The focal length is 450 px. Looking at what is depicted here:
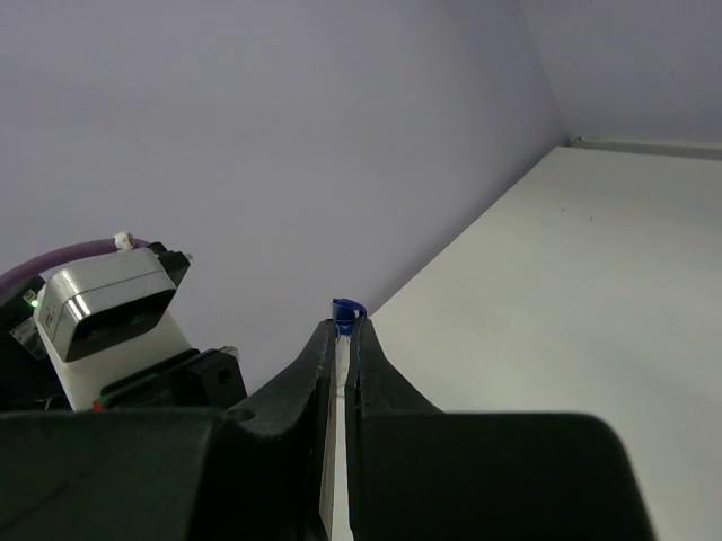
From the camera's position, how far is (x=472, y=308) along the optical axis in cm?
59.7

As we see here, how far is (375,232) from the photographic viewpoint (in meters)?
0.697

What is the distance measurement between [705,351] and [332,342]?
41.2 centimetres

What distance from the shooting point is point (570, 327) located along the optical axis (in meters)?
0.487

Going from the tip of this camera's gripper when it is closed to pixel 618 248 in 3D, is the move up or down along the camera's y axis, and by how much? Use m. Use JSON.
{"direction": "up", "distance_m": 0.049}

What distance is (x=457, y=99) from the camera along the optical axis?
683 mm

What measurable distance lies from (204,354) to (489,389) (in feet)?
1.161

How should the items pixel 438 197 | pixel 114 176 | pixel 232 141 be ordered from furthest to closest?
pixel 438 197, pixel 232 141, pixel 114 176

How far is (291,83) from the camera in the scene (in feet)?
1.917

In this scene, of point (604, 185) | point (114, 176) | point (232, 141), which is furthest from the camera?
point (604, 185)

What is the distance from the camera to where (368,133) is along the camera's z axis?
2.113ft

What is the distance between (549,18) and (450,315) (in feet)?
1.500

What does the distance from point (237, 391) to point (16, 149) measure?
45.5 cm

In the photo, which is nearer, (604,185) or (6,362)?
(6,362)

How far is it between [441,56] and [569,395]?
1.633ft

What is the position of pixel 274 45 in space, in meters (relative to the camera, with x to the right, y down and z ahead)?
(-0.112, -0.290, 0.562)

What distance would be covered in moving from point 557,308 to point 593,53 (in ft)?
1.263

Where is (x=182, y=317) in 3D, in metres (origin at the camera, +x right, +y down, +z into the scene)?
(-0.252, 0.061, 0.620)

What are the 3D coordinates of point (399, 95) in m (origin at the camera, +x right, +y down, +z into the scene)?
(0.053, -0.260, 0.646)

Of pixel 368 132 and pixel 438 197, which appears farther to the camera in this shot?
pixel 438 197

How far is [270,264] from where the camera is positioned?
647 millimetres

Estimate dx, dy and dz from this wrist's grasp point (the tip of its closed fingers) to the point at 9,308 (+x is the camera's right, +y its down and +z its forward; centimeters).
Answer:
(-16.5, -0.3, 6.3)

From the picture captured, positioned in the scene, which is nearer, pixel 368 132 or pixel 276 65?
pixel 276 65

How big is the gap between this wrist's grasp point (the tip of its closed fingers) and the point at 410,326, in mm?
504

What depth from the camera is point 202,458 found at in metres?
0.032

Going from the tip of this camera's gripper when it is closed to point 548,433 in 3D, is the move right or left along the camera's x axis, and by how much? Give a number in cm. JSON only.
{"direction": "right", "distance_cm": 1.9}

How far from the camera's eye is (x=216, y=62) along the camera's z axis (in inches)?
21.33
